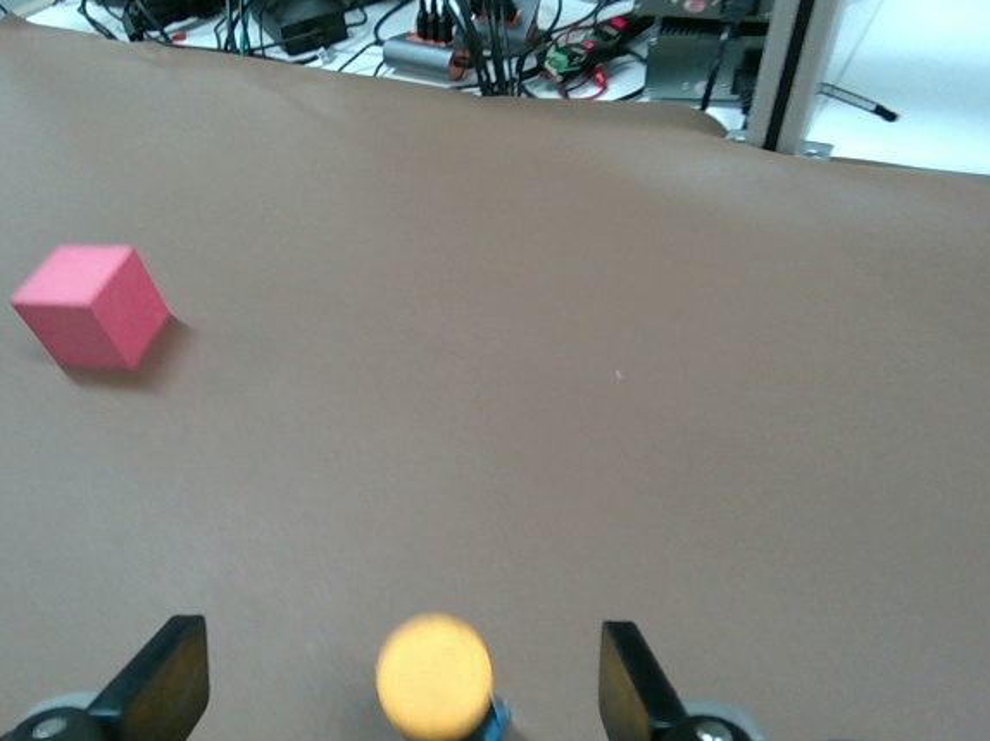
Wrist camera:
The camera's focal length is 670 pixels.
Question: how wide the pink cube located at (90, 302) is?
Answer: Looks like 8.3 centimetres.

